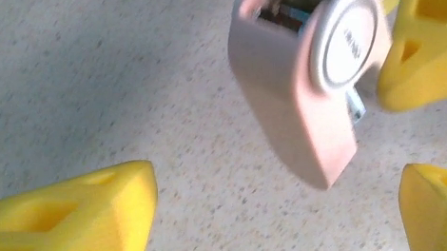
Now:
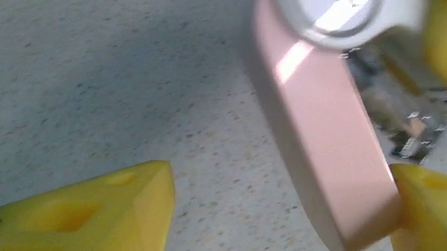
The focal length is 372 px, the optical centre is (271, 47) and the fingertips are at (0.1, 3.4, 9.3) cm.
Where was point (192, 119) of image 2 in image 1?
[115, 136]
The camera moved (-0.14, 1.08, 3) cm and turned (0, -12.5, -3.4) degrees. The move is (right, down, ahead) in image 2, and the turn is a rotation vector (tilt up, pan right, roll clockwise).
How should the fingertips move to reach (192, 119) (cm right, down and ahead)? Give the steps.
Match in image 1: (115, 136)
Lens distortion: small
With the camera's turn undone = (115, 136) rotated by (0, 12.5, 3.4) degrees = (199, 124)
Parallax in x = 199 - 192 = 7 px, too small to triangulate
Estimated depth ≈ 30.1 cm
Right of the camera = (x - centre x) * depth / focal length = (192 - 271) * 30.1 / 372 = -6.4 cm
Down from the camera = (y - centre y) * depth / focal length = (119 - 47) * 30.1 / 372 = 5.8 cm
From the fingertips = (right, down, depth) - fingertips = (-6.4, 5.8, 30.1) - (0.1, 3.4, 9.3) = (-6.5, 2.4, 20.8) cm
Would closing now pinch that exact spot? no
